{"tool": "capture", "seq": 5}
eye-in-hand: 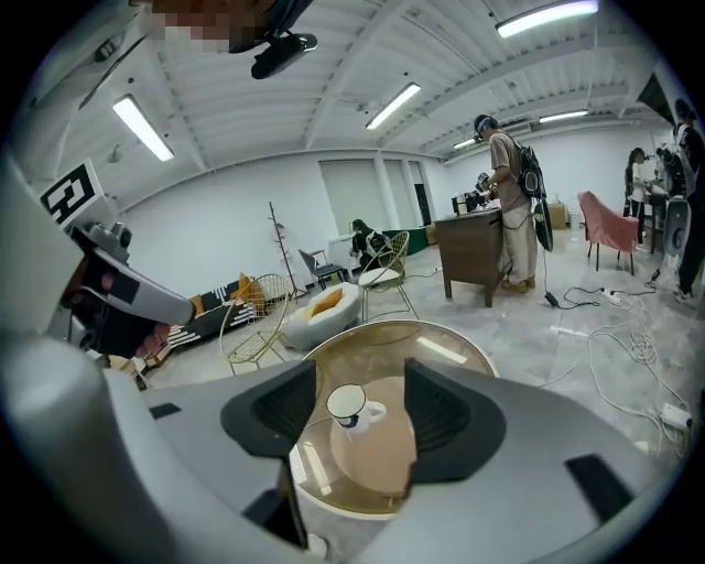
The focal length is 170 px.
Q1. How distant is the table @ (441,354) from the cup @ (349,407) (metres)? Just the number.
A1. 0.38

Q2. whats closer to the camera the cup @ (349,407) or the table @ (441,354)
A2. cup

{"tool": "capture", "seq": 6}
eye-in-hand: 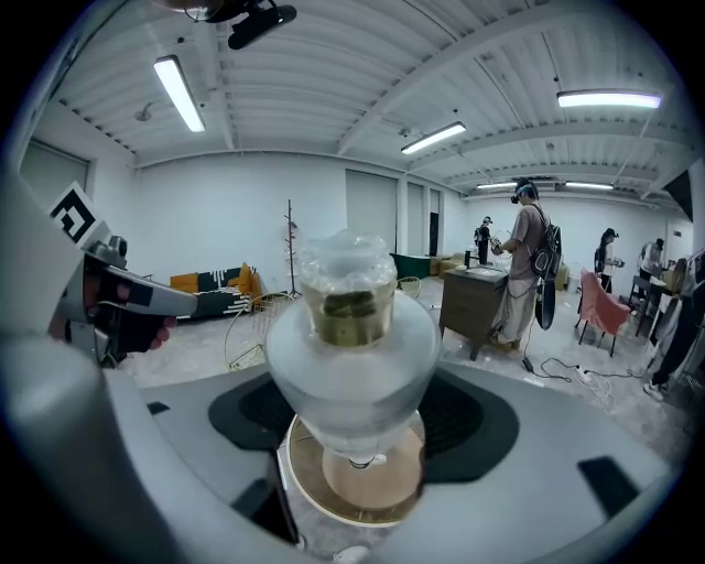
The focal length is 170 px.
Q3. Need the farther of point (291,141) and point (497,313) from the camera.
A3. point (291,141)

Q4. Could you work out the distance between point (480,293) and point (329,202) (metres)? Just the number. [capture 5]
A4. 3.09

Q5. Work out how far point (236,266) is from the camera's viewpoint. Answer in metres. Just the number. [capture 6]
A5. 2.60

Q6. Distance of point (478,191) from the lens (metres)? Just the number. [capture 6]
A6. 4.35

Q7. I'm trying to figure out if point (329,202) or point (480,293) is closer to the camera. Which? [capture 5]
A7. point (480,293)

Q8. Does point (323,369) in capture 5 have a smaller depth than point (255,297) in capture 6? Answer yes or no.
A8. Yes.

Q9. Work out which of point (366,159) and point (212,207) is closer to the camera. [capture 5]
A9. point (212,207)

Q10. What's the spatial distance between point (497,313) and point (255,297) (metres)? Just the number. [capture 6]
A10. 3.03

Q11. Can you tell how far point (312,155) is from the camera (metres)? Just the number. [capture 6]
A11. 2.75

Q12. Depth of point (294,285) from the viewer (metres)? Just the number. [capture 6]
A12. 2.86

